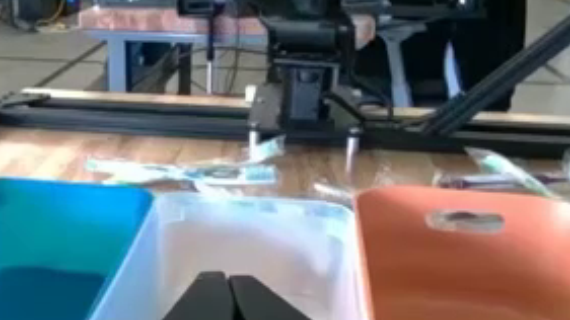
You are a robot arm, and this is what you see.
Q1. So how far away from us is point (x=173, y=246) in this picture in cm? Just the number.
A1. 43.7

Q2. In this picture, how far from the camera is point (x=96, y=148) in cm? Just the number.
A2. 72.7

Q3. distance point (x=173, y=246) and point (x=96, y=148)
Use cm. Just the number.
A3. 33.0

Q4. Which is further into the scene, point (x=110, y=120) or point (x=7, y=302)?
A4. point (x=110, y=120)

Q5. Now find how far point (x=110, y=120) is from point (x=364, y=104). Use cm. Just the number.
A5. 32.4

Q6. Depth order question: does point (x=67, y=165) come after point (x=193, y=130) going away from the camera? Return a boolean.
A6. False

Q7. From this vantage point, how far off is point (x=364, y=104) in cm? Just the number.
A7. 88.0

